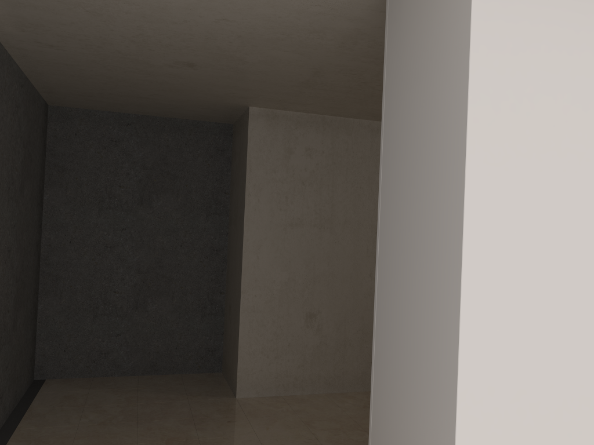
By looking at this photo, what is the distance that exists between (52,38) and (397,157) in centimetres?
221

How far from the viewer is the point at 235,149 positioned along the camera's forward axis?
4.97m

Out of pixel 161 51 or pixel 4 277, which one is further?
pixel 4 277

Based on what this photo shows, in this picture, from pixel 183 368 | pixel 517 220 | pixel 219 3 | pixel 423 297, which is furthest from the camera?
pixel 183 368

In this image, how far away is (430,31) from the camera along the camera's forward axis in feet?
5.96

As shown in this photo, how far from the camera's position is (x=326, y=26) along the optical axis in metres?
2.64

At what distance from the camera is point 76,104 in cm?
463

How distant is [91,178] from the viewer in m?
4.80

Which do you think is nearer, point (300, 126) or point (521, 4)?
point (521, 4)

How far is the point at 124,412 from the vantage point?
3939mm

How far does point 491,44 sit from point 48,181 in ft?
13.8

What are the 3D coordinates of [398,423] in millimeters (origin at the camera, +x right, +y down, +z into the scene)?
(375, 747, 1907)

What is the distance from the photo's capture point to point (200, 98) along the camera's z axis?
421 cm

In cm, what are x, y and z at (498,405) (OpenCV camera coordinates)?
(63, 57, 161)

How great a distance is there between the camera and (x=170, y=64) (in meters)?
3.37

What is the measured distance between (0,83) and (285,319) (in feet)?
9.07

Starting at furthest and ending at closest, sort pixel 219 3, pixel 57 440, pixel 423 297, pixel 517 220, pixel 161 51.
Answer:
pixel 57 440, pixel 161 51, pixel 219 3, pixel 423 297, pixel 517 220

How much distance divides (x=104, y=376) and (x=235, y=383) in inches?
52.8

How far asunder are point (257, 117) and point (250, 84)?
692 millimetres

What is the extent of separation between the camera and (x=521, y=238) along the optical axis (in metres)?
1.64

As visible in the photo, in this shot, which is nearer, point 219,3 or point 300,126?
point 219,3

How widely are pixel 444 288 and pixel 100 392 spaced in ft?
12.0

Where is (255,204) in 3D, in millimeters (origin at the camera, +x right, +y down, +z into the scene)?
(-357, -152, 4432)
